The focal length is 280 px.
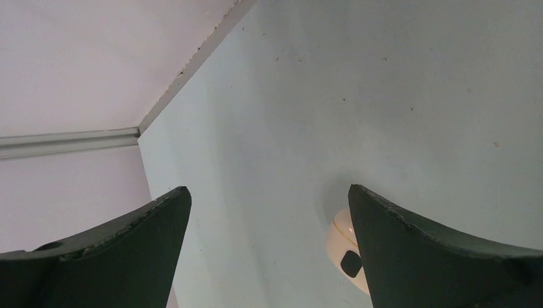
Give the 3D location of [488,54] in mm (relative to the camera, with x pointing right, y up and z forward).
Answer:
(100, 46, 127)

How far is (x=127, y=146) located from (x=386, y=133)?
21.01 inches

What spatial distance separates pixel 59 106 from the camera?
37.6 centimetres

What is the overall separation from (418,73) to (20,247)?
22.76 inches

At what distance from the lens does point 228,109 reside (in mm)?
287

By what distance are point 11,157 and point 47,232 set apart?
0.437 ft

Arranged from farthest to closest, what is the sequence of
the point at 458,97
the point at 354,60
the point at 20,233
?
the point at 20,233 > the point at 354,60 > the point at 458,97

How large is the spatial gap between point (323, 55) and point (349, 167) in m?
0.080

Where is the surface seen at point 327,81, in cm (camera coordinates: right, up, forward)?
(3.9, 5.0, 19.3)

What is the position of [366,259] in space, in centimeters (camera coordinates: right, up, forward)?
(4.2, -4.6, 12.2)

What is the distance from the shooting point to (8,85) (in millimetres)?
301

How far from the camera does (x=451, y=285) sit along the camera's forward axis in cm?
6.3

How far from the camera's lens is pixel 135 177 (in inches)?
21.97

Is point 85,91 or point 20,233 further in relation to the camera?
point 20,233

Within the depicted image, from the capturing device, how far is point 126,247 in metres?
0.085

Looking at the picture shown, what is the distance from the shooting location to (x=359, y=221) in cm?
13.0

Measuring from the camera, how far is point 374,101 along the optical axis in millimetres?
170

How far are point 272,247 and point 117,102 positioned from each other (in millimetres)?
318

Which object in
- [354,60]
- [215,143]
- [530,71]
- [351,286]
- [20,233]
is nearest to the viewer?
[530,71]

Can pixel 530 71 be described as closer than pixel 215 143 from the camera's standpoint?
Yes

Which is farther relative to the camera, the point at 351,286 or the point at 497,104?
the point at 351,286

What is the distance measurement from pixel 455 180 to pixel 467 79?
0.166 feet

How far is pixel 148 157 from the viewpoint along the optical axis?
1.596ft
